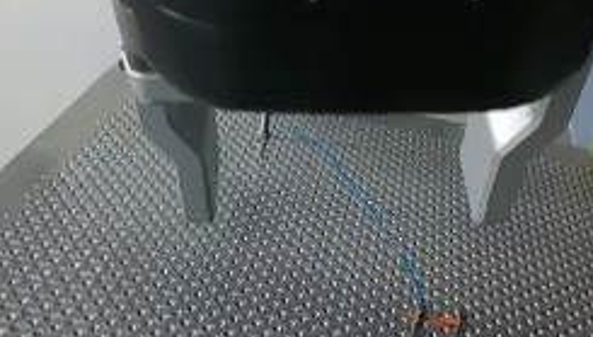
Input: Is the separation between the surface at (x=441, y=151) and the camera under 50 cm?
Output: No.
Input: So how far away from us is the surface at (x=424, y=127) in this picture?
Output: ~105.0 cm.
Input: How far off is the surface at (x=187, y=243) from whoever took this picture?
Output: ~74.2 cm.
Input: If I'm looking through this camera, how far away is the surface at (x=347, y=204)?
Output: ~84.6 cm.
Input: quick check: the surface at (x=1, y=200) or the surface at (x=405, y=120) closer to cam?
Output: The surface at (x=1, y=200).
